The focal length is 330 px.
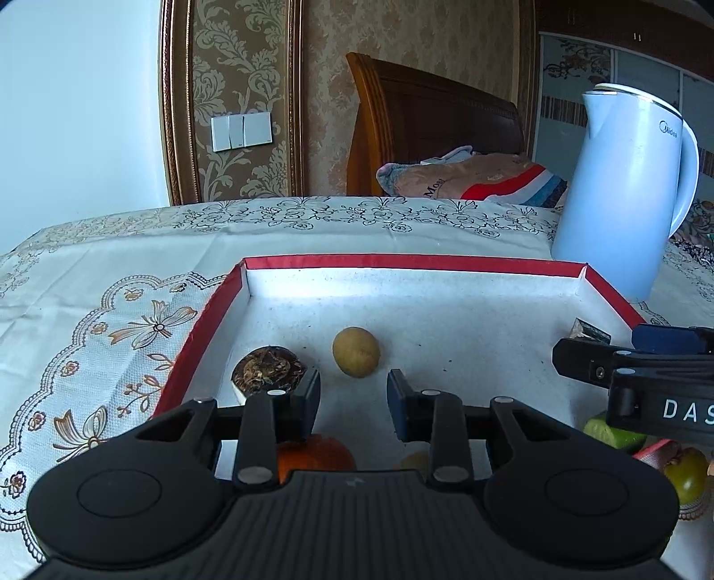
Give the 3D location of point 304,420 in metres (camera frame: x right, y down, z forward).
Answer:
(-0.016, 0.040, 0.101)

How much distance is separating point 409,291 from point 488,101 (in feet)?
6.447

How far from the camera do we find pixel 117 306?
251mm

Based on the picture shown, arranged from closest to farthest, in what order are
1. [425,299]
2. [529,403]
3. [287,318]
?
[529,403]
[287,318]
[425,299]

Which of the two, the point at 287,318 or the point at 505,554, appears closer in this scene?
the point at 505,554

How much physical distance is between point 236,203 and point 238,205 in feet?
0.039

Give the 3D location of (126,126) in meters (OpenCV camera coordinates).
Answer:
(-0.524, -0.394, 0.564)

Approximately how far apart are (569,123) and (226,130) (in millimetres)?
3372

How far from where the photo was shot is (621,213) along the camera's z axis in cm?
25.6

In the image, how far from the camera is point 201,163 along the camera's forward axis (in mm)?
715

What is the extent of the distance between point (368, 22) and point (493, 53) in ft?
4.223

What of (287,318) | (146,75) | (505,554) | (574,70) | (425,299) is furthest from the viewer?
(574,70)

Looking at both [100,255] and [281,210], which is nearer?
[100,255]

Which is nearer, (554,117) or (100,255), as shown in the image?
(100,255)

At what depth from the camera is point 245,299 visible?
0.817 ft

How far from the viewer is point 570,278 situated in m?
0.268

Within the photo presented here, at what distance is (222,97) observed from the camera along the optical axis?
26.46 inches

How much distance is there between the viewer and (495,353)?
8.38 inches

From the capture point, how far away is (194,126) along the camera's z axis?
0.655 meters

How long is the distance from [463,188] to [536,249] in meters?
0.625

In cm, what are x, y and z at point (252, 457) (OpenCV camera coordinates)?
(-2.2, 3.6, 6.6)

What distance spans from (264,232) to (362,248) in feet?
0.397

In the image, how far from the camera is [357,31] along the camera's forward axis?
90.4cm
